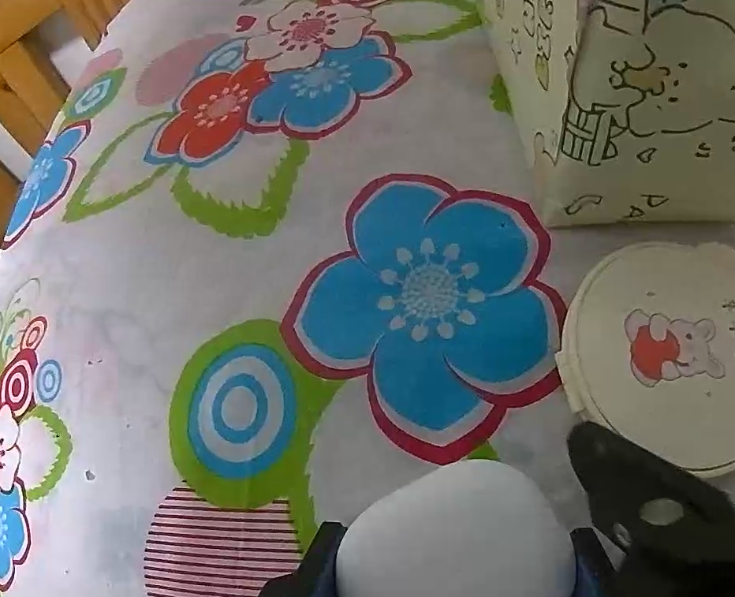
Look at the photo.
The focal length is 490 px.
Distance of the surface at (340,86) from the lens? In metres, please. 0.202 metres.
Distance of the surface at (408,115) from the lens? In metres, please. 0.185 metres.
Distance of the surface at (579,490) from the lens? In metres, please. 0.111 metres.
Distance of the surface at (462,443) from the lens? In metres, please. 0.123 metres.
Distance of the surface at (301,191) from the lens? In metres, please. 0.173 metres.
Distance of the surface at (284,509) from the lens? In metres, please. 0.123 metres.
